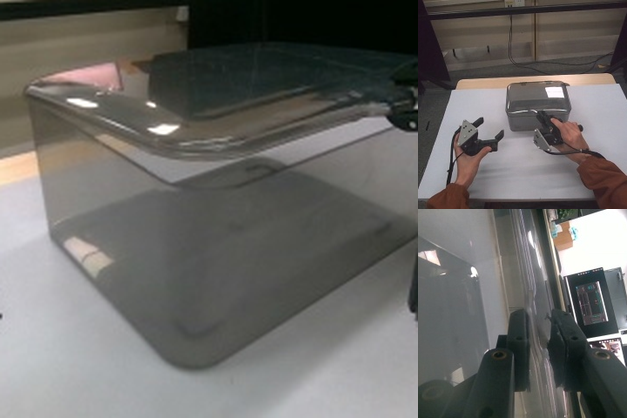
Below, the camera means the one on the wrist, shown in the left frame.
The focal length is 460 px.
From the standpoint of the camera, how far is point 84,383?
0.205m

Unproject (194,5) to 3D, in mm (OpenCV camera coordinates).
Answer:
(-46, -599, 1330)

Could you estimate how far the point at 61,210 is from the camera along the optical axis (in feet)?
0.869

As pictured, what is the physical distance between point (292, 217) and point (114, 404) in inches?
4.45

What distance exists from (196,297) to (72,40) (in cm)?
150.3

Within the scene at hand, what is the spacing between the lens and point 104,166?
0.673 ft

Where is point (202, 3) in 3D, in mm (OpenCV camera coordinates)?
(-21, -609, 1340)

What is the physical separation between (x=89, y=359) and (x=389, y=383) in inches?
5.53

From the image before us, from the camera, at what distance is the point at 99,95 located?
0.719ft

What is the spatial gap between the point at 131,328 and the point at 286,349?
7.9 centimetres

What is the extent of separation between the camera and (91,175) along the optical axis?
0.716ft

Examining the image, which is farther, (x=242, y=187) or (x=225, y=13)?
(x=225, y=13)

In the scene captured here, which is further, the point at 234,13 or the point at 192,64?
the point at 234,13

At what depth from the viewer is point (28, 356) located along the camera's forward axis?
21.5 cm

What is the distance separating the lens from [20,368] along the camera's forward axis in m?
0.208

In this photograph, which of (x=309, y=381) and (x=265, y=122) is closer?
(x=265, y=122)

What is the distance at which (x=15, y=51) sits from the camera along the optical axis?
1.371 m

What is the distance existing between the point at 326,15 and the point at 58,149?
4.437ft

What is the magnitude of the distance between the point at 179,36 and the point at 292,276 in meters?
1.724

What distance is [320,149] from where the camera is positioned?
0.658 feet

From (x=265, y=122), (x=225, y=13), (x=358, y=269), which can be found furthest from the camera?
(x=225, y=13)

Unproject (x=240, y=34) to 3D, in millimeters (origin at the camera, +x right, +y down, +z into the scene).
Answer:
(96, -557, 1465)

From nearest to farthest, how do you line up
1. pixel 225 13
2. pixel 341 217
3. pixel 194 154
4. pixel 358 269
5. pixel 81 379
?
pixel 194 154, pixel 81 379, pixel 341 217, pixel 358 269, pixel 225 13
